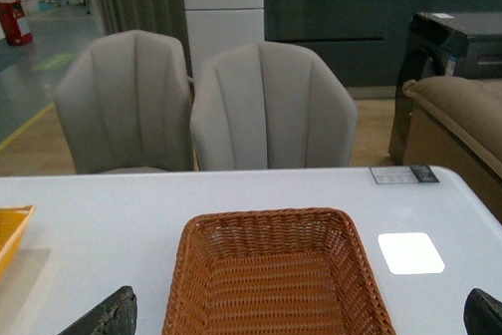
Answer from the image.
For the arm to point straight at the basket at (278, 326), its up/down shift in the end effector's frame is 30.2 centimetres down.
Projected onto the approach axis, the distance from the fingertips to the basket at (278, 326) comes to 27.7 centimetres.
